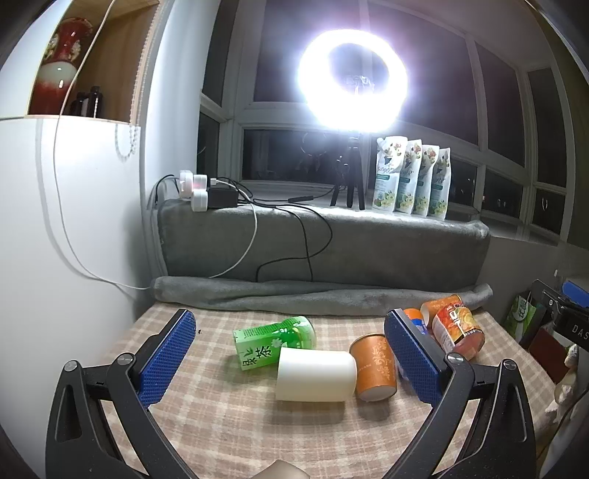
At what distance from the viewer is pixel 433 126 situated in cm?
102.6

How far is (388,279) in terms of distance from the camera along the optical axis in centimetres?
47.0

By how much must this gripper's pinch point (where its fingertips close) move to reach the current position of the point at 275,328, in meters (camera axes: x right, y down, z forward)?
(-0.022, 0.087, 0.185)

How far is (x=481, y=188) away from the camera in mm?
1085

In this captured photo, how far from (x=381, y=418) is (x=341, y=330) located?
20.0cm

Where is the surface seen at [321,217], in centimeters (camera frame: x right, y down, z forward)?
(6.0, -5.4, 43.7)

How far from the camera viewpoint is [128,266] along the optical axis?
1.336 feet

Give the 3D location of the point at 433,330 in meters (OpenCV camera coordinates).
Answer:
(0.272, 0.162, 0.346)

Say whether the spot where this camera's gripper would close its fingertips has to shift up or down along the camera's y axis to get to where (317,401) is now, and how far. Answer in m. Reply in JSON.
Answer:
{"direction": "down", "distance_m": 0.164}

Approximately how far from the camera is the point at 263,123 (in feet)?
3.442

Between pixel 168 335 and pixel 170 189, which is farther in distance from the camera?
pixel 170 189

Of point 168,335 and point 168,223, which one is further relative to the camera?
point 168,223

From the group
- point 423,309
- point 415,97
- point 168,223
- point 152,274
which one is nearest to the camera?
point 423,309

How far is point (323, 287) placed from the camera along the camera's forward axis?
0.461 meters

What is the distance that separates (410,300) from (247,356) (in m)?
0.351

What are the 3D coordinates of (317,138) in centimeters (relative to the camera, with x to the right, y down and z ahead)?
(14.4, -56.6, 110.9)

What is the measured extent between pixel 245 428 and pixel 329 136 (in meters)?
1.228

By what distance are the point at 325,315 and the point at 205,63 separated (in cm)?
88.7

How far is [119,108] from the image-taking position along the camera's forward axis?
1.035 feet

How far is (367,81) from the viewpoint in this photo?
1.494ft

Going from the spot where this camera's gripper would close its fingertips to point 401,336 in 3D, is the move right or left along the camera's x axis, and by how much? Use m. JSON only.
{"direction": "right", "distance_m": 0.050}

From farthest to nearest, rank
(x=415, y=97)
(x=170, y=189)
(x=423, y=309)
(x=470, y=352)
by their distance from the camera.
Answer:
(x=415, y=97) > (x=170, y=189) > (x=423, y=309) > (x=470, y=352)

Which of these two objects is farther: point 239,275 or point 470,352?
point 239,275

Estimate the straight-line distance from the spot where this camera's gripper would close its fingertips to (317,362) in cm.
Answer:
15.7

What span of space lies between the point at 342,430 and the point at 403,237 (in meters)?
0.383

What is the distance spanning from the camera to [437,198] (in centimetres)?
58.7

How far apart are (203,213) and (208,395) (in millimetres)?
341
